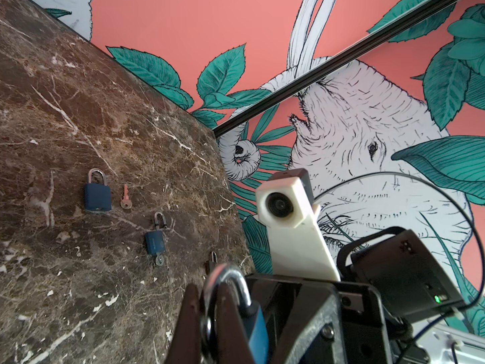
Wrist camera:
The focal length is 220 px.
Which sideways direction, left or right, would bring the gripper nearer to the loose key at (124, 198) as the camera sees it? Left
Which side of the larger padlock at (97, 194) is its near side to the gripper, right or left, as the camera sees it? Right
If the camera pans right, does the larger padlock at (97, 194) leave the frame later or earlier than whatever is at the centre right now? Earlier
